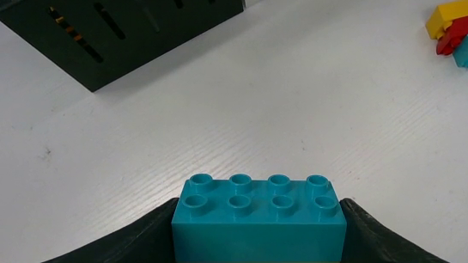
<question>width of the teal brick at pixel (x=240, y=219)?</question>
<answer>About 3.4cm across.</answer>
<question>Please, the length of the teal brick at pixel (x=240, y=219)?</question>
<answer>Roughly 6.2cm.</answer>
